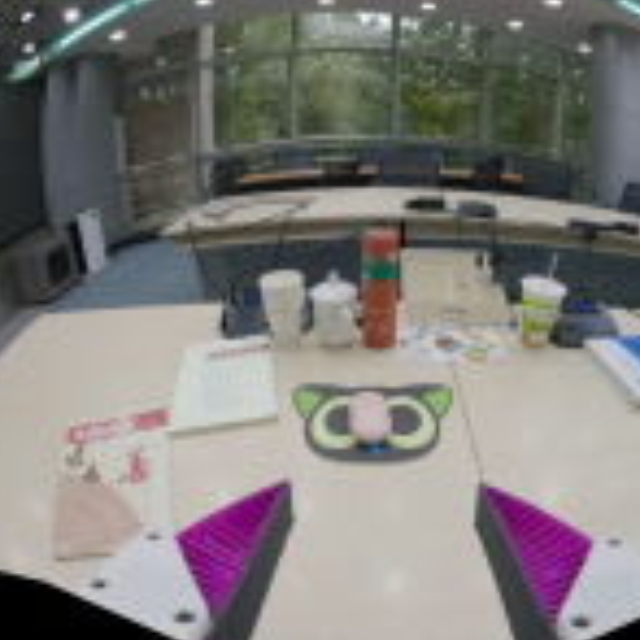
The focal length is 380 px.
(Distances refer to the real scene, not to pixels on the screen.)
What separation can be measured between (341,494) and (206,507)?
17.6cm

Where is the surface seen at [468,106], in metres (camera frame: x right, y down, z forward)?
(1.954, -3.105, 4.522)

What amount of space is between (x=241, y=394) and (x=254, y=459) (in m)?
0.143

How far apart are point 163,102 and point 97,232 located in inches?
83.86

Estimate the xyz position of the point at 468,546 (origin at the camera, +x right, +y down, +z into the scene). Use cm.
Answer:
(15.6, 25.1, 34.4)

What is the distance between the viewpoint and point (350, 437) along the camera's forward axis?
1.719 feet

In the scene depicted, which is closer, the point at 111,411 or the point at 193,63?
the point at 111,411

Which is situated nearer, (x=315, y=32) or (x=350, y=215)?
(x=350, y=215)

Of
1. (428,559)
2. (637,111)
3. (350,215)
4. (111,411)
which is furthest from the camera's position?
(637,111)

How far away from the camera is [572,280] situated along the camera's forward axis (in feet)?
7.226

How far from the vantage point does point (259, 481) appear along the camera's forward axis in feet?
1.525

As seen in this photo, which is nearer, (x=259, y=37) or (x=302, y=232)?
(x=302, y=232)

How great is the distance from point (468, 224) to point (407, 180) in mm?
1059

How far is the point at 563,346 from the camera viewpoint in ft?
2.203

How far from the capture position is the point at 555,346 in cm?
67.9

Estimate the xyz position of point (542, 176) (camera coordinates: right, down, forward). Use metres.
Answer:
(1.845, -1.292, 2.715)

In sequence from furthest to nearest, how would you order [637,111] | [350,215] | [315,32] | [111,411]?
[315,32] > [637,111] > [350,215] > [111,411]

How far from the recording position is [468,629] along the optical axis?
25.5 cm

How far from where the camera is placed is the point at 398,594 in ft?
1.008

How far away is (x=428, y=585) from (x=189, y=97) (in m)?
5.681

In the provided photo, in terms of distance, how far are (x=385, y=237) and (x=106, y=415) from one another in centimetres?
59.0

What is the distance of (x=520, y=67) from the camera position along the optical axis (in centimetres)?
408.0

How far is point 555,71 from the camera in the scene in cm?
398.8
